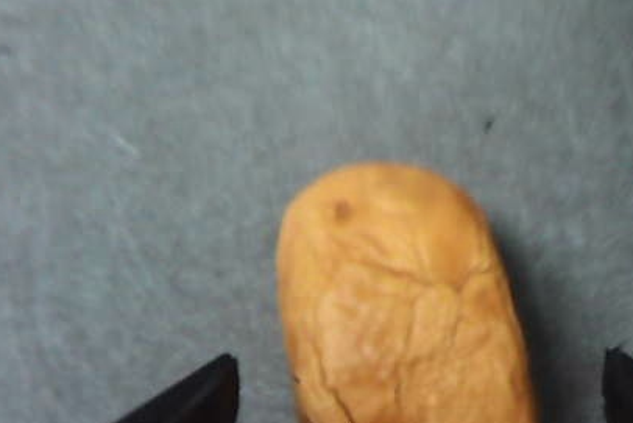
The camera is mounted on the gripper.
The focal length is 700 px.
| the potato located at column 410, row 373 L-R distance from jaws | 0.1 in to the left |
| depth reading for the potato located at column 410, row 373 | 5.0 in |
